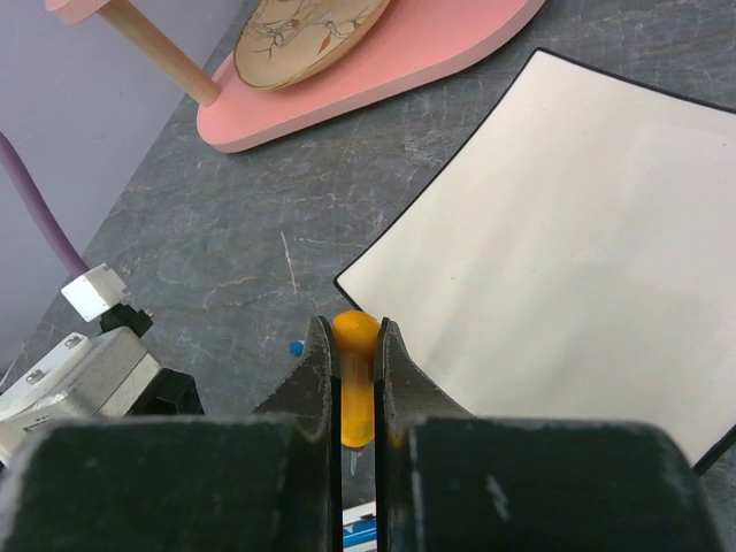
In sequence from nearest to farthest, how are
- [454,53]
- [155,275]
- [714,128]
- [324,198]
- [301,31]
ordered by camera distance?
[714,128], [454,53], [324,198], [301,31], [155,275]

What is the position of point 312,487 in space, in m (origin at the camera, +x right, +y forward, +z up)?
(-0.008, 0.069, -0.033)

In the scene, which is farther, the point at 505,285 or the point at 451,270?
the point at 451,270

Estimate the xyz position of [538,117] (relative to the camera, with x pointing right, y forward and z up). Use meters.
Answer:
(0.112, 0.289, 0.103)

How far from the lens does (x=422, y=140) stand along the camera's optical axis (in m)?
0.356

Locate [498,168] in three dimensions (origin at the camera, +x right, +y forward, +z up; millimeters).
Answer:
(86, 292, 70)

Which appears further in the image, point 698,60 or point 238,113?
point 238,113

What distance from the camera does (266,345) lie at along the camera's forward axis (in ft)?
1.160

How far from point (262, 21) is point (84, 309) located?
0.417 m

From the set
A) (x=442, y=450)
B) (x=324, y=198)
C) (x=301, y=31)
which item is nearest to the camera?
(x=442, y=450)

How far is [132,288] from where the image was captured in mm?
495

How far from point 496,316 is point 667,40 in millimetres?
209

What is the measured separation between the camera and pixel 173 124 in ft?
2.014

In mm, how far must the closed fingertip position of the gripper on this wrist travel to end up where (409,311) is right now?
138

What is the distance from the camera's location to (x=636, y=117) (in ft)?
0.844

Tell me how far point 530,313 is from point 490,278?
3.2 centimetres

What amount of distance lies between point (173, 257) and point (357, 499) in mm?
330

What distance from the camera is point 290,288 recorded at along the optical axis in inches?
14.40

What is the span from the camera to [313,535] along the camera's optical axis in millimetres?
72

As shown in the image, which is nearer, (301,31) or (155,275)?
(301,31)

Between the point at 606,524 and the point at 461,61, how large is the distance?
362mm

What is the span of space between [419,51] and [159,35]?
0.910 feet

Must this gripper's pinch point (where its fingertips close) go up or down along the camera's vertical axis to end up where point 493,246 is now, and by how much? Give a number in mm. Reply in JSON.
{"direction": "up", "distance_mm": 37}

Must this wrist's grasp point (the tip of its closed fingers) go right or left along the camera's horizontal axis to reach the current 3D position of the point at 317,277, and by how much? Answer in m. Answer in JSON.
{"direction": "left", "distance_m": 0.035}

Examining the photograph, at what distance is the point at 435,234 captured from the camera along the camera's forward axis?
29.8 cm

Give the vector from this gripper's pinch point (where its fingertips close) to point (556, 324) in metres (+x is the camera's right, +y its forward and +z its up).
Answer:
(0.103, 0.089, -0.007)

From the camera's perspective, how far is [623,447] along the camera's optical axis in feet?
0.108
